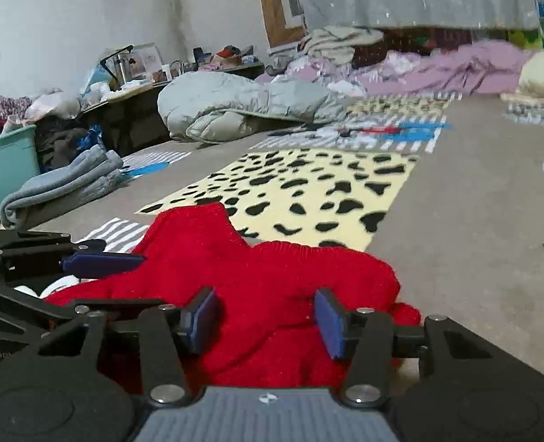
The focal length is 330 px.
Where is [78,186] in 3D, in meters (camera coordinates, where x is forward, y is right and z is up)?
(0.496, -0.330, 0.058)

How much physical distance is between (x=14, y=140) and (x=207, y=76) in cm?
81.4

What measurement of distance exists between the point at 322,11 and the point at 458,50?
28.89 inches

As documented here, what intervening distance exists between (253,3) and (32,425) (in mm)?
2087

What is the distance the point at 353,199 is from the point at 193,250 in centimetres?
19.1

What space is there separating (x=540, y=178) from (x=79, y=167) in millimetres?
676

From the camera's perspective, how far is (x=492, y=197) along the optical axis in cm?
26.9

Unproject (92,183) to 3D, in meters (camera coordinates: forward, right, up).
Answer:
(0.514, -0.311, 0.064)

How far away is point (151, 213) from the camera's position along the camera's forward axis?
1.298 feet

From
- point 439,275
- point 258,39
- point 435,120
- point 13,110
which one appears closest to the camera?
point 439,275

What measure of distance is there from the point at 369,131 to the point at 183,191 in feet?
1.163

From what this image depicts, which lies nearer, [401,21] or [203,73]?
[203,73]

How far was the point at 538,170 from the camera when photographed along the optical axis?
298mm

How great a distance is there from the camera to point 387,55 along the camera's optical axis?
1.082m

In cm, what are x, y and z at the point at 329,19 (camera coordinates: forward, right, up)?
(139.6, 28.8, 98.4)

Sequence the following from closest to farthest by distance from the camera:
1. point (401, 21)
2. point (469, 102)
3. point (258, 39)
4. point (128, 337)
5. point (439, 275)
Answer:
point (128, 337) → point (439, 275) → point (469, 102) → point (401, 21) → point (258, 39)

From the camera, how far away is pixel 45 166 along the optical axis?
1092 millimetres

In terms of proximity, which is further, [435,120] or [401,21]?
[401,21]

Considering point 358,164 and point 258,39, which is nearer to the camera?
point 358,164

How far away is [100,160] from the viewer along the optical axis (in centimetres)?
53.0

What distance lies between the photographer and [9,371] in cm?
4.8

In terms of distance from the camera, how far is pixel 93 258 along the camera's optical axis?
18.8 centimetres

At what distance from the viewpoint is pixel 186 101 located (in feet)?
2.565
